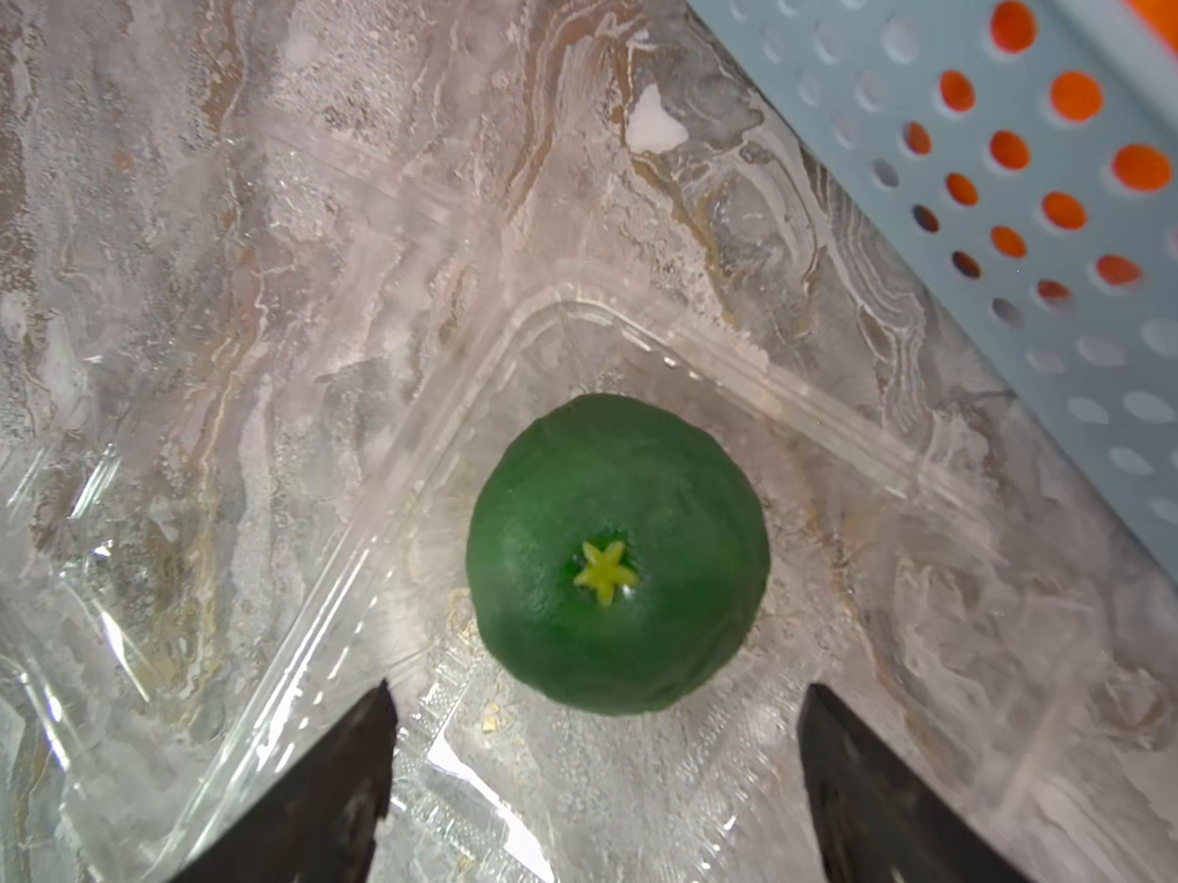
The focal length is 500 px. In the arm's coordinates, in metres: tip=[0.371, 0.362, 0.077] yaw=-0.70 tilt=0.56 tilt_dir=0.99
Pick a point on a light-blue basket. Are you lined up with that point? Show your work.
Light-blue basket: pixel (1151, 366)
Spot straight below the gripper: (596, 682)
Offset right in the image ≈ 0.112 m
Offset up in the image ≈ 0.064 m
Image right, in the arm's axes = (cos(yaw), sin(yaw)) = (cos(-0.70), sin(-0.70)) = (0.765, -0.644)
Image up, in the arm's axes = (-sin(yaw), cos(yaw)) = (0.644, 0.765)
Move = offset right × image right + offset up × image up = 0.112 × (0.765, -0.644) + 0.064 × (0.644, 0.765) = (0.127, -0.023) m
Goal = tip + move = (0.371, 0.362) + (0.127, -0.023) = (0.498, 0.339) m
Length of the move = √(0.127² + (-0.023)²) = 0.129 m
Lined up (within 0.02 m)? 0.129 ≥ 0.02, so no
